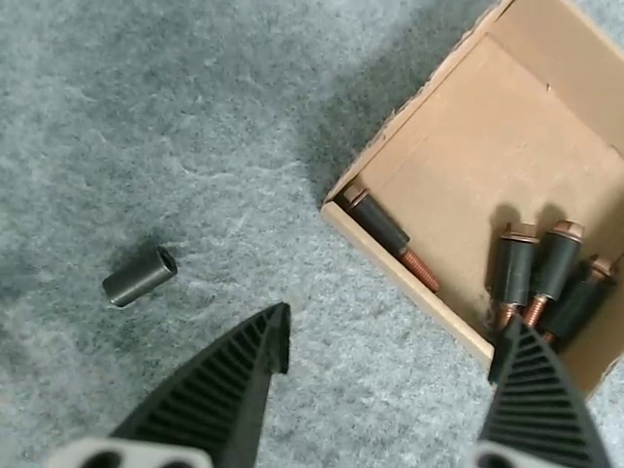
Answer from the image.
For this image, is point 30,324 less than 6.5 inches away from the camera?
No
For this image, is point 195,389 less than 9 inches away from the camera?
Yes
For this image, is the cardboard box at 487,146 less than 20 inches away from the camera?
Yes
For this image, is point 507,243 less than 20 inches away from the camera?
Yes
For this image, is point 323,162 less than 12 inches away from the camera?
Yes
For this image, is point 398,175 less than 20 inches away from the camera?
Yes
